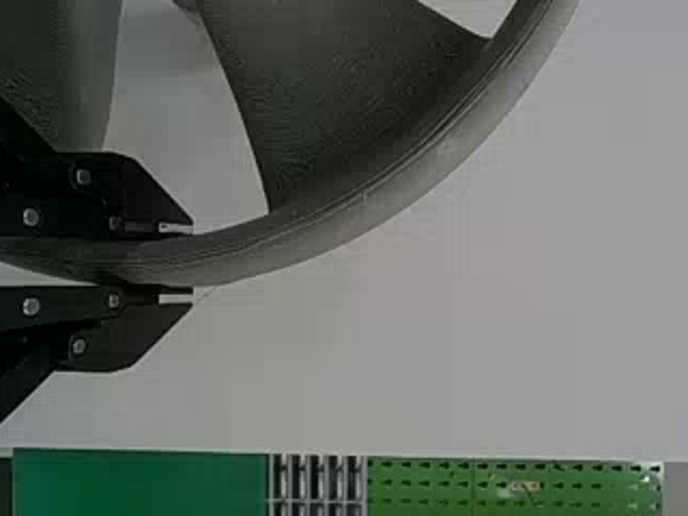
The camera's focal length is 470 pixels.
1. How far into the scene is the spot at (44,188), counting from the camera?
[A] 5cm [B] 3cm [C] 24cm [D] 12cm
D
2. Between the spot at (491,465) and the spot at (207,99), what's closest to the camera?
[A] the spot at (491,465) [B] the spot at (207,99)
B
3. Tell me the distance between the camera and the spot at (523,241).
[A] 18cm [B] 30cm [C] 78cm [D] 48cm
B
4. The spot at (590,127) is it farther from camera than the spot at (61,265)?
[A] No [B] Yes
B
5. In this picture, how far from the camera is the spot at (368,342)?
[A] 61cm [B] 31cm
B
